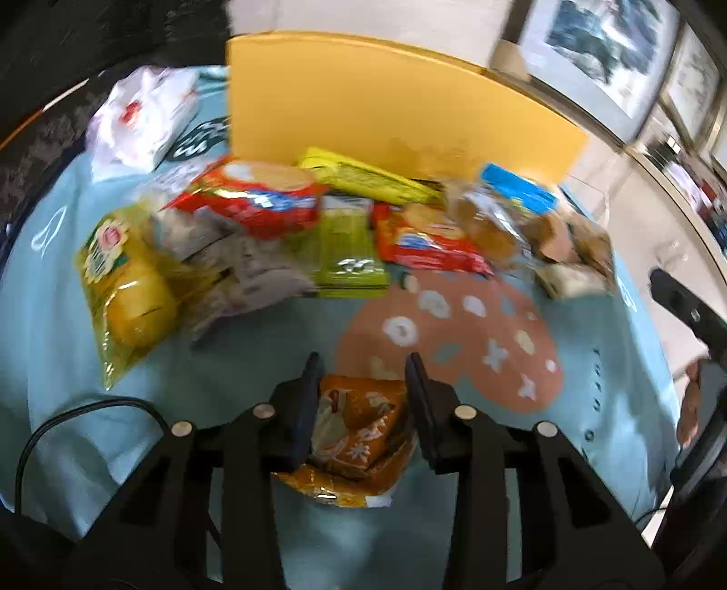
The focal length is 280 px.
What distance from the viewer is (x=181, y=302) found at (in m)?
0.113

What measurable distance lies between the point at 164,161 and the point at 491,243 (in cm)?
31.2

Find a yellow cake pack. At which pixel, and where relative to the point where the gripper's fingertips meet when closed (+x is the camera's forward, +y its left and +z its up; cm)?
(127, 291), offset (-4.2, 10.1, 3.4)

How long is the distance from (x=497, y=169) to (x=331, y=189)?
121mm

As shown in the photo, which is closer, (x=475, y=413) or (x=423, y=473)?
(x=475, y=413)

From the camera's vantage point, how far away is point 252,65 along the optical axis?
0.118m

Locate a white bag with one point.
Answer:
(141, 118)

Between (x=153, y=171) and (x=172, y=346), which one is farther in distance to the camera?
(x=153, y=171)

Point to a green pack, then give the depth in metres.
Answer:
(348, 254), 0.160 metres

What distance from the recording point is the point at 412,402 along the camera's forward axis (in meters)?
0.095

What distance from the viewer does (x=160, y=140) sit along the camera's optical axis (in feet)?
0.645

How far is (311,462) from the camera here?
0.087 m

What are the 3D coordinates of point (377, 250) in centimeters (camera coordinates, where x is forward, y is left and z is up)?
(16.6, -0.9, 2.3)

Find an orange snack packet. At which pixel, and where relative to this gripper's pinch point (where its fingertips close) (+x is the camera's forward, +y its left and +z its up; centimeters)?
[359, 431], offset (-3.9, 0.1, -1.7)

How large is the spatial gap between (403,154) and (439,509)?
0.228 m

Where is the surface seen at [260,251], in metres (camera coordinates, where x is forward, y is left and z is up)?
(0.121, 0.047, 0.017)

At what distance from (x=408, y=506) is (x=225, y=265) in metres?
0.140

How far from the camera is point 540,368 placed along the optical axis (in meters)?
0.153

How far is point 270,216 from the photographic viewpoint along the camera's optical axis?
116mm

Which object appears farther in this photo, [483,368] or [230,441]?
[483,368]

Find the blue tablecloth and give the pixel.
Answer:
[591,454]

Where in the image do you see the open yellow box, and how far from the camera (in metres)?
(386, 105), 0.159 metres

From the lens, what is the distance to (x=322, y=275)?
154 mm
